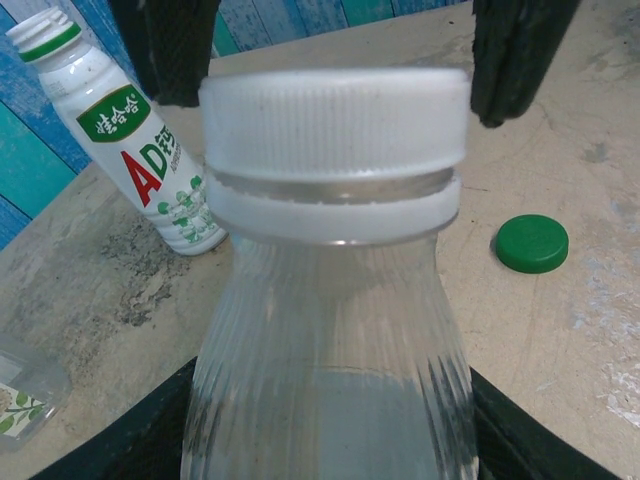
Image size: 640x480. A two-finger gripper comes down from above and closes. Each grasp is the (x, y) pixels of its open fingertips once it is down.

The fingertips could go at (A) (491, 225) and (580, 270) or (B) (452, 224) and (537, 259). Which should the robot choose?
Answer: A

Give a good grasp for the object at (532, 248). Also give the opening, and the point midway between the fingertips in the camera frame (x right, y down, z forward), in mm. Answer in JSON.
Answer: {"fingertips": [[478, 243], [588, 248]], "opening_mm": 62, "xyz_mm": [130, 3, 243]}

